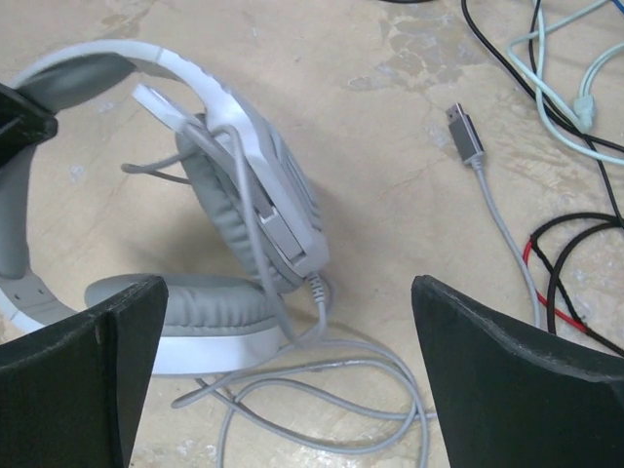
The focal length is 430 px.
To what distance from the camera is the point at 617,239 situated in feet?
1.007

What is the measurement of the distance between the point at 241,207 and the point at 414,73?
0.229 meters

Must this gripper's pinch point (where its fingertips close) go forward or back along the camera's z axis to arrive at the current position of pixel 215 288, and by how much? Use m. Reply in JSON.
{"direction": "forward", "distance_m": 0.072}

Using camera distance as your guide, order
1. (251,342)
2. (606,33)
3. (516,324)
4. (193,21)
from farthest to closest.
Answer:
(193,21) > (606,33) > (251,342) > (516,324)

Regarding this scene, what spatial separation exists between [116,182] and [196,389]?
19.9 centimetres

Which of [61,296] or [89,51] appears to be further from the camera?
[61,296]

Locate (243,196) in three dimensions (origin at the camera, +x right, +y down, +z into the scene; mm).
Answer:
(-32, -17, 197)

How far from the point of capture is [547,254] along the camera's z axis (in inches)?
12.29

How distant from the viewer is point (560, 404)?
6.9 centimetres

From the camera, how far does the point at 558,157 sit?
12.78 inches

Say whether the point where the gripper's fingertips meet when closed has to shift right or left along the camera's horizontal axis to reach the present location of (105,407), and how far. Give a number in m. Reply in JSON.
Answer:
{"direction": "left", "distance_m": 0.042}

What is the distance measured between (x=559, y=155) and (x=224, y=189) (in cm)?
26.1

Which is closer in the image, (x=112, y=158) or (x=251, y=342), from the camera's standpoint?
(x=251, y=342)

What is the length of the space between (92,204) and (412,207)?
28.6 cm

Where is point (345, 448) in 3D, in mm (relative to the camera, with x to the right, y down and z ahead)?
(24, 156, 306)

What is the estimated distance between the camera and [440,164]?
1.109 ft

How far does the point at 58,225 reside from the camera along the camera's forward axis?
0.383 metres

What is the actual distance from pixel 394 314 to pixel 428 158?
126 mm

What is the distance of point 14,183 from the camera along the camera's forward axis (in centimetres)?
23.9

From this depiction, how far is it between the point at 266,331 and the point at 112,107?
29.9cm

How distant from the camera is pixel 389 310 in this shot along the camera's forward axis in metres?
0.321

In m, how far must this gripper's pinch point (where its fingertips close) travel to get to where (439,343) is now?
0.054

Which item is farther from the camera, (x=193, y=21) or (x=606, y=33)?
(x=193, y=21)

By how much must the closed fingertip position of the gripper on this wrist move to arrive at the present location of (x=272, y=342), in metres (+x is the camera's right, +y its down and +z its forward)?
(-0.013, 0.041, 0.080)

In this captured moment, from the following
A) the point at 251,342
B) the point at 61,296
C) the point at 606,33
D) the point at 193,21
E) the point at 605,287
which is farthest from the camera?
the point at 193,21

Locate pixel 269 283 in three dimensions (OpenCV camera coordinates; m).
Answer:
(-0.022, 0.025, 0.215)

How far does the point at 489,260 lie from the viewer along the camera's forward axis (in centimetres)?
31.7
